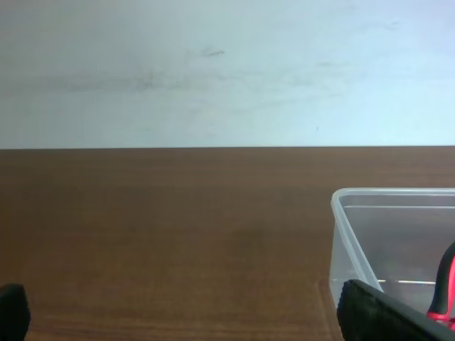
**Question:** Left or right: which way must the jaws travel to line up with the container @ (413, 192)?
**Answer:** right

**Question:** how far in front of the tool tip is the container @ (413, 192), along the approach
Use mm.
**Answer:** approximately 174 millimetres

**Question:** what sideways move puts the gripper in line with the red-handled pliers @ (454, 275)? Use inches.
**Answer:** 8.5 inches right

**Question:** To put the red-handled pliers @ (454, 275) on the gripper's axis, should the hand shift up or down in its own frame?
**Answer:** down

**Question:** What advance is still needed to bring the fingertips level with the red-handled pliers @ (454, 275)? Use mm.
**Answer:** approximately 132 millimetres

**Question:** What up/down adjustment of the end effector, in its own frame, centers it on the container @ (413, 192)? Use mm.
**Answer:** 57 millimetres down

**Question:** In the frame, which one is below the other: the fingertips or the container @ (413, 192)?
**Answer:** the fingertips

